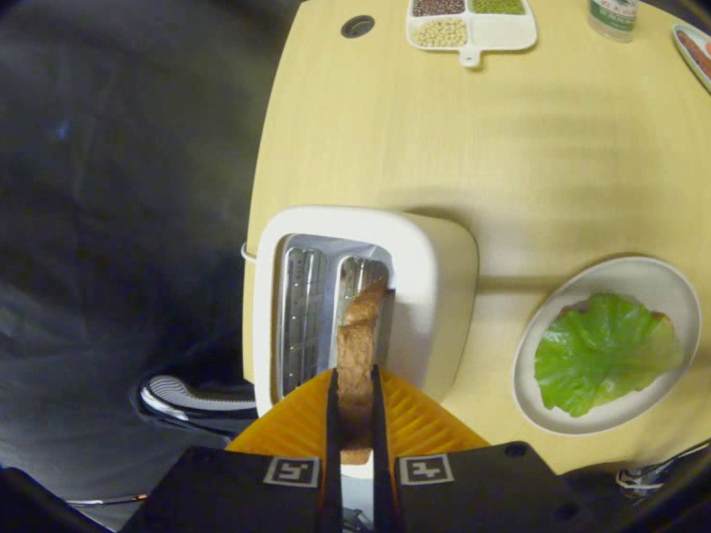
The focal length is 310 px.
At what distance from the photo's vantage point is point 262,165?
0.432 m

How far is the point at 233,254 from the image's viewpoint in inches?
27.23

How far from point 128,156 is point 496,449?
0.615 m

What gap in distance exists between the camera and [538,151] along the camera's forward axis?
249 millimetres

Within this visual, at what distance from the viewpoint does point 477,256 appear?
0.293 metres

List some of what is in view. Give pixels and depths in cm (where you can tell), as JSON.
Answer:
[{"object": "white toaster", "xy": [428, 282], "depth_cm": 14.9}, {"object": "white round plate", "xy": [661, 276]}]

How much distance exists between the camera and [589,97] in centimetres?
20.6

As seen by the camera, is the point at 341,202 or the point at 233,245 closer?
the point at 341,202

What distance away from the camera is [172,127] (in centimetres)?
44.2

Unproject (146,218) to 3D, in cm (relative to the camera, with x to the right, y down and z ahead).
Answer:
(-39.6, -10.0, 48.8)

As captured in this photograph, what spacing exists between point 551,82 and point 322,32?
36.1cm

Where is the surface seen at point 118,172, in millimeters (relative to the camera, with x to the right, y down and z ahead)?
(-414, -182, 400)

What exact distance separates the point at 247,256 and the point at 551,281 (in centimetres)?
40.8

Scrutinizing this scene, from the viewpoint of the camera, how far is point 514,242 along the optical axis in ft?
0.898

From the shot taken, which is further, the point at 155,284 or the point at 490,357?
the point at 155,284

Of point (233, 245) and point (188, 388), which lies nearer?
point (188, 388)

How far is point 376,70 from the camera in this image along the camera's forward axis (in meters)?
0.325

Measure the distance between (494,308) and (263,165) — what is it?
0.385m
